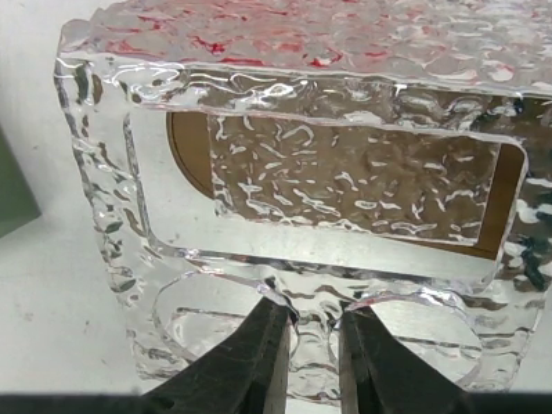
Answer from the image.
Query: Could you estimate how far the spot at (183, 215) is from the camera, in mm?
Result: 382 millimeters
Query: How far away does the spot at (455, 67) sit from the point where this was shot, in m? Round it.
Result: 0.09 meters
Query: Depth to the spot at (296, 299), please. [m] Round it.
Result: 0.13 meters
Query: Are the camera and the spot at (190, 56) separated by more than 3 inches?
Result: yep
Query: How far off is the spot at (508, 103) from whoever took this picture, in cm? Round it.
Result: 9 centimeters
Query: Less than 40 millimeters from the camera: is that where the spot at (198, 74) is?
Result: nope
